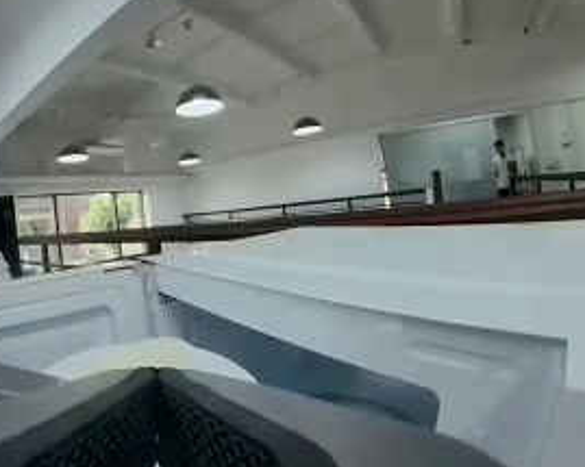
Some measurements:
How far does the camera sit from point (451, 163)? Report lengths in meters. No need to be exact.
approx. 4.87 m
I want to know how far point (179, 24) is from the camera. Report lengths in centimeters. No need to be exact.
approx. 310 cm
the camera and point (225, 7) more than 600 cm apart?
no
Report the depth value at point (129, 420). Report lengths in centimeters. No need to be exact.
approx. 8 cm
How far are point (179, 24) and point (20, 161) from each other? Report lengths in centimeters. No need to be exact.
approx. 277 cm
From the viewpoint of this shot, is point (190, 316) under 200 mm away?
no
